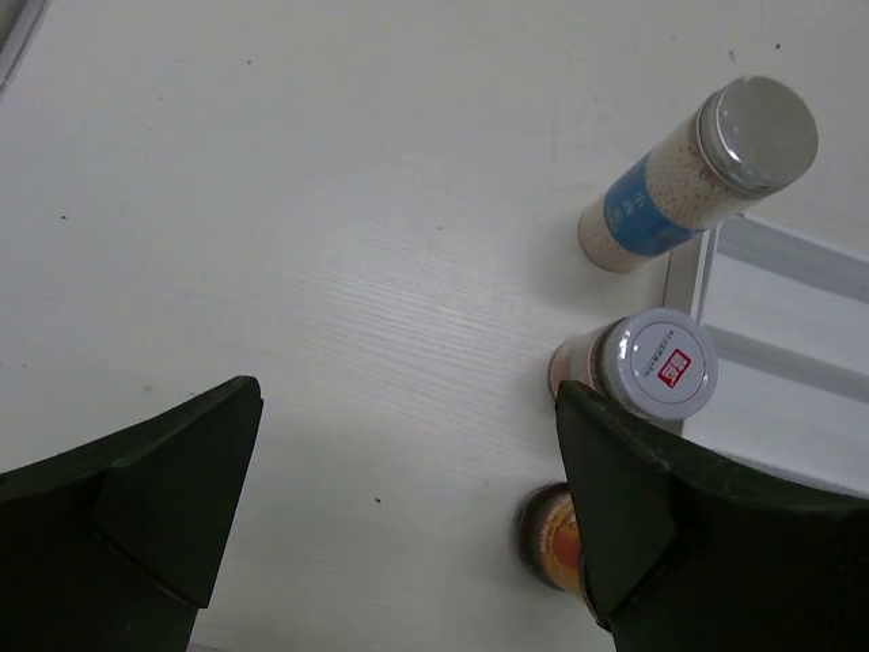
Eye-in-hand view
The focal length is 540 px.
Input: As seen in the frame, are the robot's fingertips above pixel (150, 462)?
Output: Yes.
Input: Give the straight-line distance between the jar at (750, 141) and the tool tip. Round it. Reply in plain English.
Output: The jar at (750, 141) is 9 inches away.
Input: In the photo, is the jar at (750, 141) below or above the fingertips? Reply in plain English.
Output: The jar at (750, 141) appears above the fingertips in the photo.
